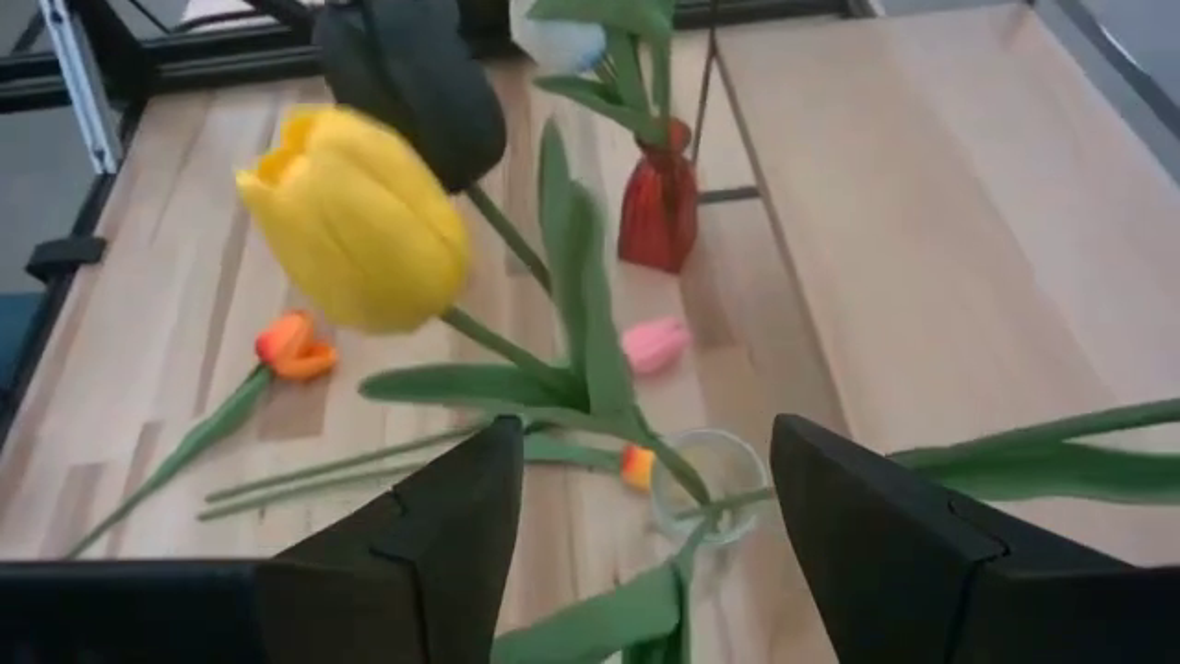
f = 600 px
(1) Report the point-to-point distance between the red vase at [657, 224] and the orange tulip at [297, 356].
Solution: 10.7 inches.
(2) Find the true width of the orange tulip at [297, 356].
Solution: 1.9 inches.
